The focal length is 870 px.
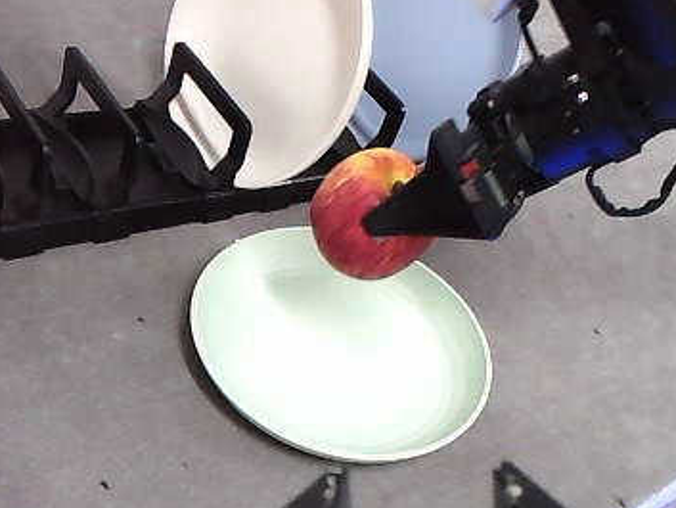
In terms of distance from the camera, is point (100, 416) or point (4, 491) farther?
point (100, 416)

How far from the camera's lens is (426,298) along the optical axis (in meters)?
0.615

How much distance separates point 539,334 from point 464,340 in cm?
8.5

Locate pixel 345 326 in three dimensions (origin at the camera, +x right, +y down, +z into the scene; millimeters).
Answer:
(5, 49, 587)

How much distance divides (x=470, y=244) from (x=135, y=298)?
0.904ft

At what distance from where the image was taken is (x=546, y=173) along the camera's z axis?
0.466 m

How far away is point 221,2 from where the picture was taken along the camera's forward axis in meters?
0.678

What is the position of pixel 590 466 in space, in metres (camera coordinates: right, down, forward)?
(0.169, 0.142, 0.561)

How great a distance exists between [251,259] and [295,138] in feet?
0.317

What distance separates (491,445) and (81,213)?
0.303 m

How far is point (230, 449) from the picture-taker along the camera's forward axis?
49.8cm

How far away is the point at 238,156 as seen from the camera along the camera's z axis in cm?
62.1

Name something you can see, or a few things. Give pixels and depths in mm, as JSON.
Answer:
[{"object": "apple", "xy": [366, 213], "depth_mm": 507}, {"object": "plate", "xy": [341, 346], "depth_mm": 575}]

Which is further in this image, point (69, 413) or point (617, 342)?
point (617, 342)

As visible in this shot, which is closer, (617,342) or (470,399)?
(470,399)

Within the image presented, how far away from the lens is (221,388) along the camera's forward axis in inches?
19.79

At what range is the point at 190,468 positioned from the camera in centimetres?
48.3

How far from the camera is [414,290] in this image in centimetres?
61.9
